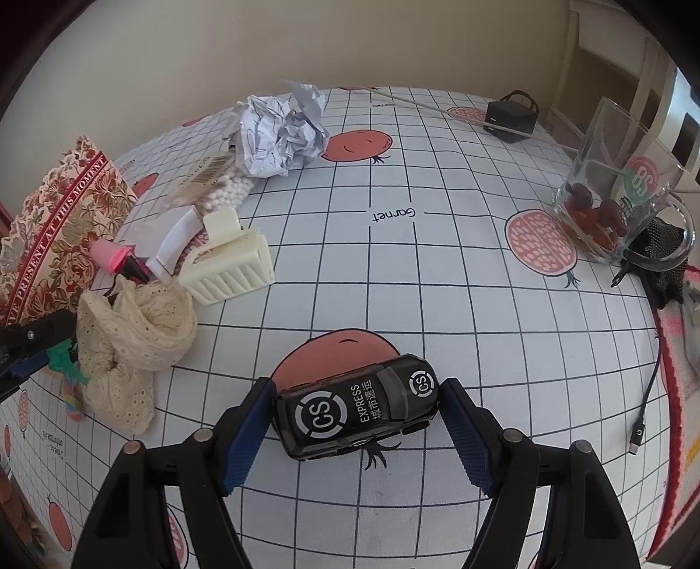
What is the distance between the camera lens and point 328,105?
275mm

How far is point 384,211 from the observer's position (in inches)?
6.90

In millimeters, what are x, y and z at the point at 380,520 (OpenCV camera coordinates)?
(12, 98, 96)

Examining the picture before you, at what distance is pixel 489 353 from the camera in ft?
0.417

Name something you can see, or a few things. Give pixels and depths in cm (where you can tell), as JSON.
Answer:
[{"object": "black toy car", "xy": [353, 412], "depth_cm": 9.1}, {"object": "glass mug", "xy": [613, 196]}]

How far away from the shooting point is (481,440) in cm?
6.9

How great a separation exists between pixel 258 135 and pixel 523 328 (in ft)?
0.665

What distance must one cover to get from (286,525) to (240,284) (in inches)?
5.21

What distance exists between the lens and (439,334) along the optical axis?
0.135 m

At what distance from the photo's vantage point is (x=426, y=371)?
10.6cm

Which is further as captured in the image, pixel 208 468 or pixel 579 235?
pixel 579 235

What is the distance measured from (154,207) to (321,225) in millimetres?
203

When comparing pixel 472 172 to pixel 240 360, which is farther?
pixel 472 172

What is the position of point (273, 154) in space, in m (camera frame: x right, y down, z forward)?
(-0.057, -0.108, 0.159)

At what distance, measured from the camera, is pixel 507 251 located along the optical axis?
155 mm

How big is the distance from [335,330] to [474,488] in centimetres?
10.9

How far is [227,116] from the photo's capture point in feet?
0.979

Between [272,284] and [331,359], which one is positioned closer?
[331,359]
